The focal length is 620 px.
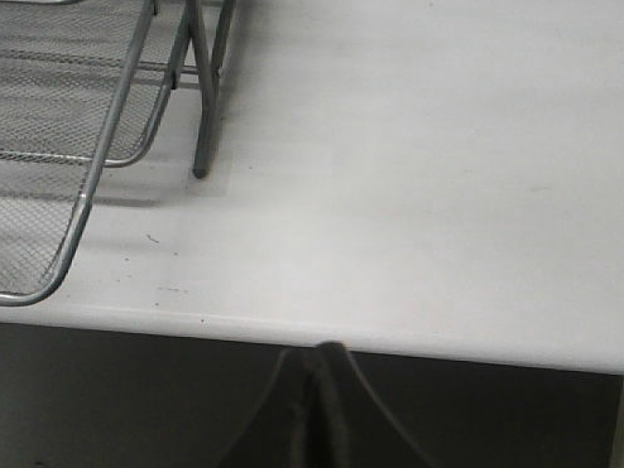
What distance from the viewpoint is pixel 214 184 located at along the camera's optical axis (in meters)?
0.45

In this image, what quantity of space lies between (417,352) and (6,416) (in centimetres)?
97.4

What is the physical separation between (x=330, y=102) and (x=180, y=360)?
28.39 inches

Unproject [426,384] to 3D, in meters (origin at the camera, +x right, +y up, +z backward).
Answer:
(0.187, -0.246, -1.027)

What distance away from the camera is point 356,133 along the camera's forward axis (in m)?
0.47

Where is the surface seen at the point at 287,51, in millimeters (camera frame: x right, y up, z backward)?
(-21, 153, -517)

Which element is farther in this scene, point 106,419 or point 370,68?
point 106,419

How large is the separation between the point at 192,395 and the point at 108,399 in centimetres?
15.0

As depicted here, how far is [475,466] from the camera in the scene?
102.3 cm

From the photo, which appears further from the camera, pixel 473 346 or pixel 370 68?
pixel 370 68

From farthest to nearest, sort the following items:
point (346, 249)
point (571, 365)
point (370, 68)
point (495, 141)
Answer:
1. point (370, 68)
2. point (495, 141)
3. point (346, 249)
4. point (571, 365)

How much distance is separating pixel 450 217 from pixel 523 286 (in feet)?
0.22

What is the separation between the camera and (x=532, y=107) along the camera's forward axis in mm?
481

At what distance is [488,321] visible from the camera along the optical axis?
392 millimetres

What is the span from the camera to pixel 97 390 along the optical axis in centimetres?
111.9

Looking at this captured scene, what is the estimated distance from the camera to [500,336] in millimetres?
387

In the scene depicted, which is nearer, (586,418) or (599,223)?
(599,223)

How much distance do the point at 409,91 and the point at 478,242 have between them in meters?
0.14

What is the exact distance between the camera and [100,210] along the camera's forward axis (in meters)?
0.44

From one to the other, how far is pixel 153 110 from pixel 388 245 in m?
0.18

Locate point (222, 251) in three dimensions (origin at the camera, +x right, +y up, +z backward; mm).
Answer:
(-60, -12, -420)

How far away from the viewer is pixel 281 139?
46.9 cm

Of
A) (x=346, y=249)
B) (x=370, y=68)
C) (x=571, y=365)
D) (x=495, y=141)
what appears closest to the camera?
(x=571, y=365)
